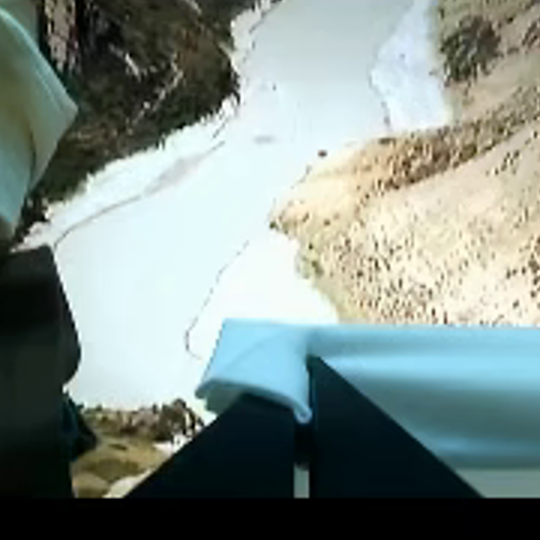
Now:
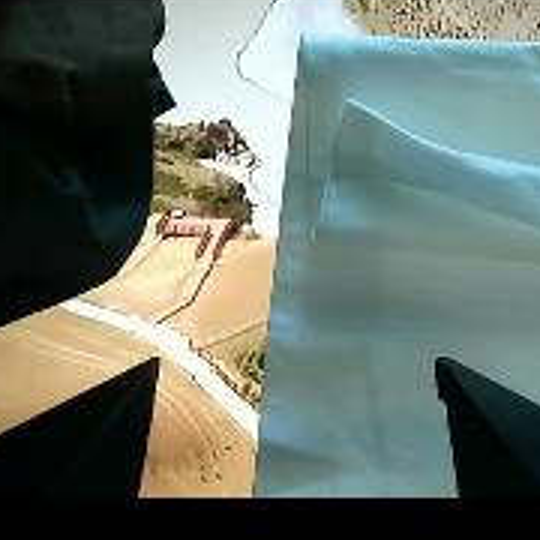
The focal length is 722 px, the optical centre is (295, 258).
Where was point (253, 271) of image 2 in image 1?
out of view
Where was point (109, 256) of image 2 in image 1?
out of view
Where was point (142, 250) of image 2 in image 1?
out of view
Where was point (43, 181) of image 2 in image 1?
out of view
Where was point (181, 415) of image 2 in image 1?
out of view
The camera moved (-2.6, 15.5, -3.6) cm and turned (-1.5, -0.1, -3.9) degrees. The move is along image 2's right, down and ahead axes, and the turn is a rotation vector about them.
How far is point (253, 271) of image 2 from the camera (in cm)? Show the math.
In image 1: out of view, so can't triangulate
Depth ≈ 36.6 cm
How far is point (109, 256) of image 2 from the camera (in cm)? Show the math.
In image 1: out of view, so can't triangulate
Depth ≈ 35.1 cm
